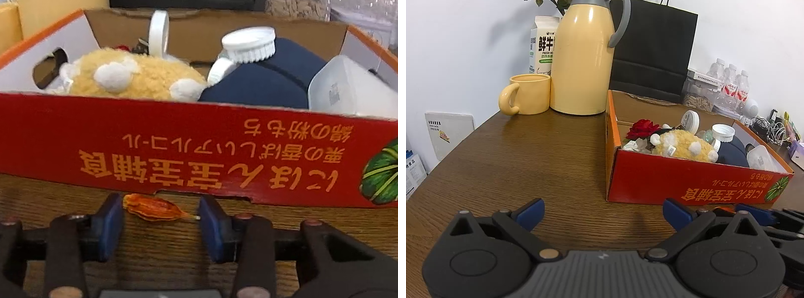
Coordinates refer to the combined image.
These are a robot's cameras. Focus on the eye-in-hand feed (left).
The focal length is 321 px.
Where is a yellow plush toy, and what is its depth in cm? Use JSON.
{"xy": [126, 76], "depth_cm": 19.5}
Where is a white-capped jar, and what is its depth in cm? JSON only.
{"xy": [247, 44], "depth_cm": 21.3}
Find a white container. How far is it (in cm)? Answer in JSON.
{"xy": [349, 91], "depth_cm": 15.8}
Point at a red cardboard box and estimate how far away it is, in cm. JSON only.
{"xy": [204, 156], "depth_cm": 16.8}
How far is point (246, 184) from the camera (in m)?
0.176
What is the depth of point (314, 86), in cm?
19.4
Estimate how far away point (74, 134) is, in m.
0.175
